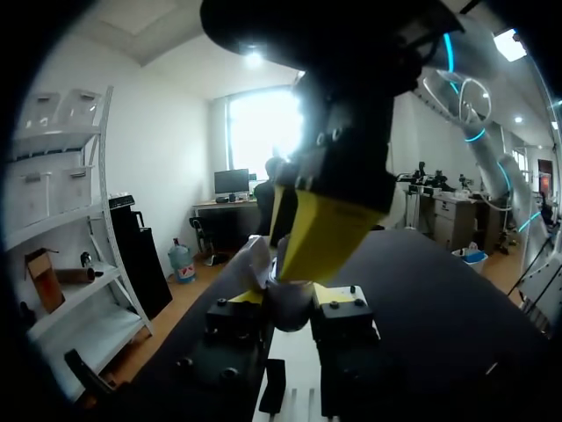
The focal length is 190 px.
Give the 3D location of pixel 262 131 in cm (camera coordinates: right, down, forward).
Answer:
(-41.7, -132.4, 269.6)

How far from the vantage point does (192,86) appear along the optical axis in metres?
1.981

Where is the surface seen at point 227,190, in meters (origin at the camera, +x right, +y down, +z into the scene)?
(-0.899, -0.363, 2.586)

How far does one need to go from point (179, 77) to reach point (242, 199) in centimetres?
199.6

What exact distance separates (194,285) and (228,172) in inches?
64.17

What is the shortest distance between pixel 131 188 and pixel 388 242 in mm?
2061

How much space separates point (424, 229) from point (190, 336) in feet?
7.919

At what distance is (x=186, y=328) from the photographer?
0.804 ft

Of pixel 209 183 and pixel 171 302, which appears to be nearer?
pixel 171 302

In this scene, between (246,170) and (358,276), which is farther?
(246,170)

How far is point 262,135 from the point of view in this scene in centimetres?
271.5

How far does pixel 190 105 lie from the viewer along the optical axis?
6.900 feet

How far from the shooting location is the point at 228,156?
2860 mm

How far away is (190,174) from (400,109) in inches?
134.45

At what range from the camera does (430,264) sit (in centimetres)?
36.9

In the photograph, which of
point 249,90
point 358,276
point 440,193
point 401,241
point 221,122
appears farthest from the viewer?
point 221,122

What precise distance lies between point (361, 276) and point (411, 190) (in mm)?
2179

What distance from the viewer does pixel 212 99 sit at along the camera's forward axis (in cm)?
257.1

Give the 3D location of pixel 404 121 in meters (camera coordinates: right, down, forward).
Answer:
(1.851, -1.504, 2.276)

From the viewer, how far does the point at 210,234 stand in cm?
204.6

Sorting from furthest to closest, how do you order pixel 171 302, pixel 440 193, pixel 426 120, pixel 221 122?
pixel 221 122 > pixel 426 120 > pixel 440 193 > pixel 171 302

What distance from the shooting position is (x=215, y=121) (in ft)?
8.849

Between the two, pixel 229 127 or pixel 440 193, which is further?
pixel 229 127
